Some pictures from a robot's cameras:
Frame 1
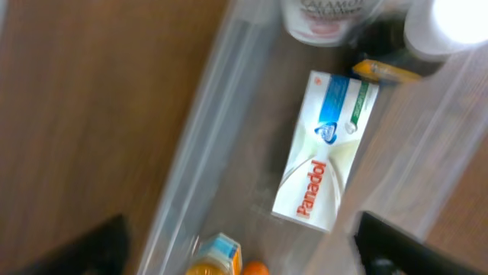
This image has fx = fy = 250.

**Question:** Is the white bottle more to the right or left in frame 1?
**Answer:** right

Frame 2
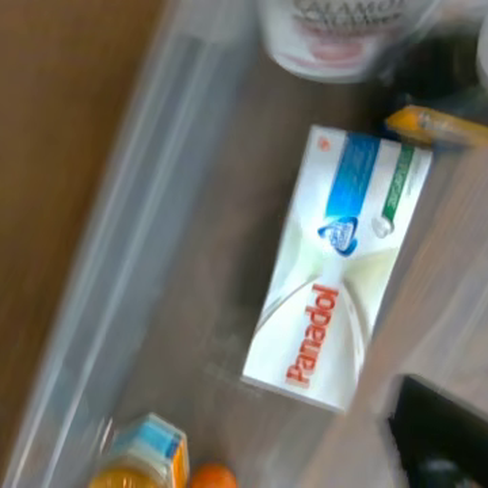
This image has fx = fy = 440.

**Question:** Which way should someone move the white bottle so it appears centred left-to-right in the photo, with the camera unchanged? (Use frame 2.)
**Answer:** left

